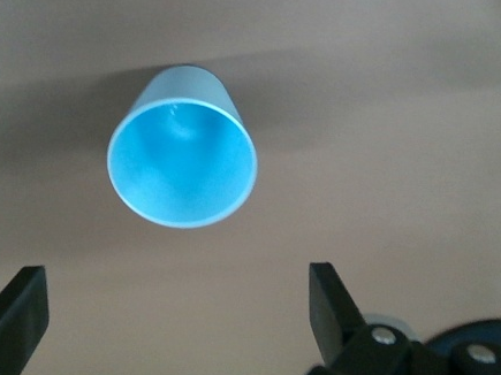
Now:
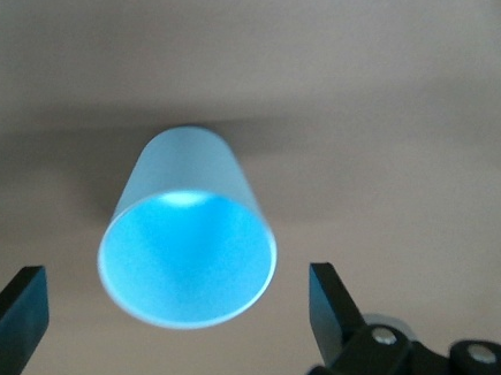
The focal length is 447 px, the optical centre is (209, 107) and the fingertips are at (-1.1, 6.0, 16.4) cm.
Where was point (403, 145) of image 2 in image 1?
[383, 73]
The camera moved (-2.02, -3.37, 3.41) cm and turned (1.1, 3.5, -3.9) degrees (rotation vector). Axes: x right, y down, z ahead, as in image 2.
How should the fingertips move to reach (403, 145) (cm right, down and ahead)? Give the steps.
In image 1: (383, 73)
Lens distortion: small
Corrected for the turn = (383, 73) rotated by (-1.1, -3.5, 3.9) degrees = (354, 93)
Disparity in y = 93 - 145 = -52 px
Pixels from centre = 93 - 107 = -14 px
Depth = (focal length · move down - pixels from centre · move ahead) / disparity = (447 · (-3.37) - (-14) · 3.41) / (-52) = (-1506.39 - (-47.74)) / (-52) = -1458.65 / (-52) = 28.1 cm
Right of the camera = (x - centre x) · depth / focal length = (403 - 209) · 28.1 / 447 = 12.2 cm
Down from the camera = (y - centre y) · depth / focal length = (145 - 107) · 28.1 / 447 = 2.4 cm
From the fingertips = (right, down, depth) - fingertips = (12.2, 2.4, 28.1) - (-1.1, 6.0, 16.4) = (13.3, -3.6, 11.7) cm
Would the fingertips close on that exact spot? no
